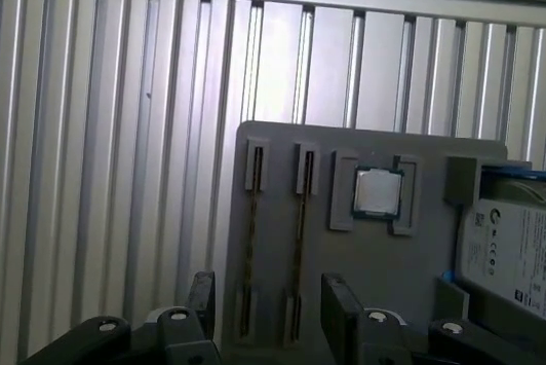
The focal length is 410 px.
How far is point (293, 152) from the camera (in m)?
0.302
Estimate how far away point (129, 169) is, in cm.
31.0
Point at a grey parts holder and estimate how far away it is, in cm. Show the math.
Position in the image: (297, 226)
Opposite edges: (228, 253), (444, 270)
Apparent span = sqrt((444 - 228)^2 + (270 - 253)^2) = 217 px
Real span: about 16.5 cm
Distance = focal length * real span / apparent span = 410 * 16.5 / 217 = 31.2 cm
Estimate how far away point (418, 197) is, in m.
0.295
